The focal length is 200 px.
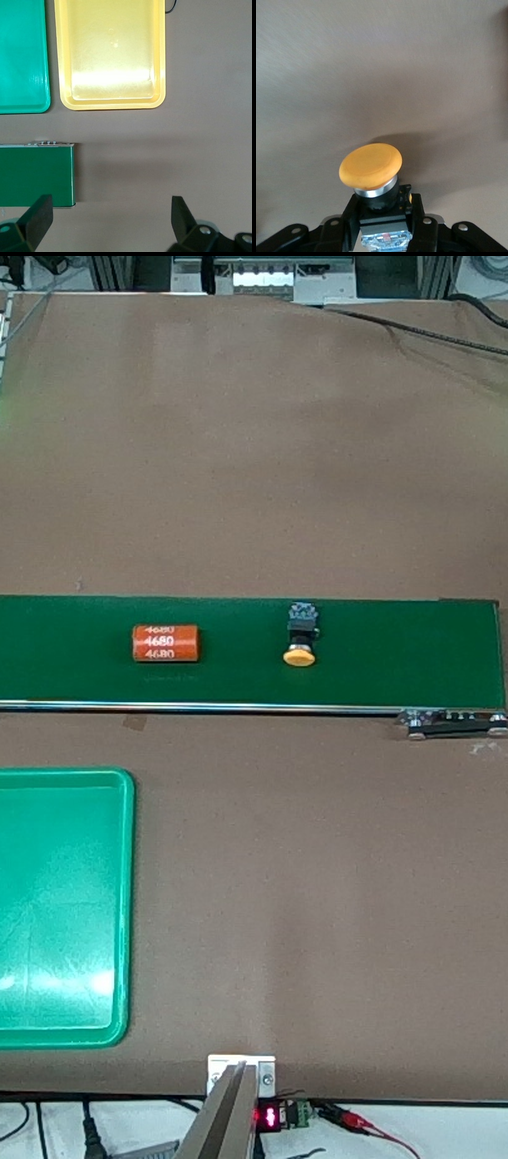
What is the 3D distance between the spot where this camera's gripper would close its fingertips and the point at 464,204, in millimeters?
67

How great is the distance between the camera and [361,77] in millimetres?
130

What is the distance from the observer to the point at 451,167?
0.153m

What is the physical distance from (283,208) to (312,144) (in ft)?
0.253

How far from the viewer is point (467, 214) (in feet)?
0.565

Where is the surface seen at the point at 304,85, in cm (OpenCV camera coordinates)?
(-5.0, -2.6, 13.6)

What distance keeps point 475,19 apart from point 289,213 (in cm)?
20.9

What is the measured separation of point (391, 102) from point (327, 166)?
0.072 m

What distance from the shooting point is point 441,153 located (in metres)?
0.148

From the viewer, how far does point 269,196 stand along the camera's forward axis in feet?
0.594

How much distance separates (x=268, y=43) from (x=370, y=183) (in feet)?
0.338

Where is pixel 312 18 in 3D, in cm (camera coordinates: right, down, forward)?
(-3.9, -6.0, 11.8)

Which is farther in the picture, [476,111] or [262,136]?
[262,136]

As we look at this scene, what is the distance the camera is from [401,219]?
129 mm

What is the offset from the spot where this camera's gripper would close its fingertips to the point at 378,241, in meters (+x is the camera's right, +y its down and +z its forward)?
(-0.006, 0.014, -0.027)

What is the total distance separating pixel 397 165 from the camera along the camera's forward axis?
0.129 meters

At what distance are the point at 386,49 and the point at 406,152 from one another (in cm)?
7.3

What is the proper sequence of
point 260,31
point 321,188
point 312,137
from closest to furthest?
point 260,31, point 312,137, point 321,188

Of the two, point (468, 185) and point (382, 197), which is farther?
point (468, 185)

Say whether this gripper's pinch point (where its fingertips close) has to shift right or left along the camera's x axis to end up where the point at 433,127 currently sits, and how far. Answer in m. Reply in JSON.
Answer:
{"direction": "right", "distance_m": 0.032}

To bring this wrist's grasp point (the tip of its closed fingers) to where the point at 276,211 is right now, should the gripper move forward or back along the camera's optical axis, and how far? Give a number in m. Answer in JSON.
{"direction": "forward", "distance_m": 0.025}

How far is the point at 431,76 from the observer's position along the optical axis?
4.93 inches

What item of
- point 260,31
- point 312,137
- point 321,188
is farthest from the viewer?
point 321,188

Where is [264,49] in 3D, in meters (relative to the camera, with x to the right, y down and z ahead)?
(-0.070, -0.046, 0.128)

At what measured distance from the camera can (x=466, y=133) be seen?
0.139 m

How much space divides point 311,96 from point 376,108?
43mm

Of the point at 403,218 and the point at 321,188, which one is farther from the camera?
the point at 321,188
